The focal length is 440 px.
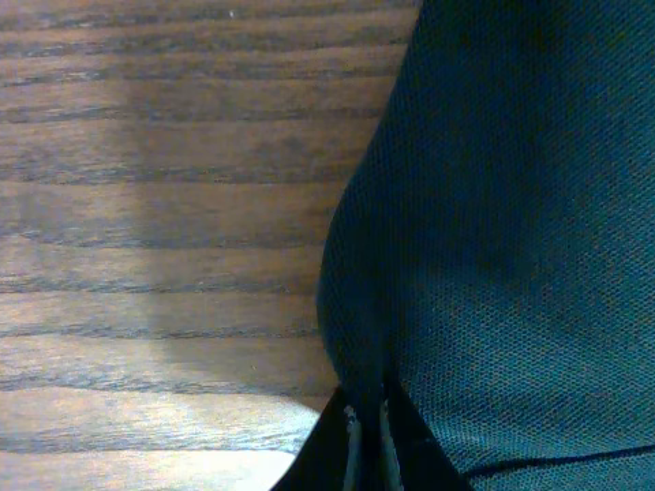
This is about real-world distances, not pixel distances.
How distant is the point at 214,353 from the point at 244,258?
2.3 centimetres

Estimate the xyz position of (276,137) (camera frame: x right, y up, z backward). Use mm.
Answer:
(-9, 20, -84)

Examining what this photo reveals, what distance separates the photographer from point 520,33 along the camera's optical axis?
76 millimetres

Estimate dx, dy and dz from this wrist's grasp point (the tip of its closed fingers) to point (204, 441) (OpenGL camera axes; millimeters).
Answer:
(-36, -11, -9)

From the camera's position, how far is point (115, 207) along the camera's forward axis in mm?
90

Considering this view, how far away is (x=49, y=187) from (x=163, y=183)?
0.022m

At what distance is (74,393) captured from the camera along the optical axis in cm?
10.3

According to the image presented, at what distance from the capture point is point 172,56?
0.266 feet

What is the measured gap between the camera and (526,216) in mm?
83

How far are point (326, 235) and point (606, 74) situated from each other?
6.0 centimetres

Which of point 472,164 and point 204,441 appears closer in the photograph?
point 472,164

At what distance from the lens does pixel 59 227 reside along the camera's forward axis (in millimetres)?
92

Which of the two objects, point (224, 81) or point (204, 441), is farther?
point (204, 441)

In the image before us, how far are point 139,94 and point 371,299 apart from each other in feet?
0.189

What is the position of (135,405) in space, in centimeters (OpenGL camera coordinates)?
(-4.2, -3.6, -10.2)

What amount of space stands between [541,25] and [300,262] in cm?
6.3

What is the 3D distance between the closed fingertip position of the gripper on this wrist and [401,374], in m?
0.010

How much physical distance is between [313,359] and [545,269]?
0.052m

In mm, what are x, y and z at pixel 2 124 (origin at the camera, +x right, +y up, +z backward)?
(-59, 22, -87)

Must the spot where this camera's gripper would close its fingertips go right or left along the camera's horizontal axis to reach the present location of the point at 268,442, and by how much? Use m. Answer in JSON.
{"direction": "left", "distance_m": 0.022}

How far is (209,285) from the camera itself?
9.3 centimetres

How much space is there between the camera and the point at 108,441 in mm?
106

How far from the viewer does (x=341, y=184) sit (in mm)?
85
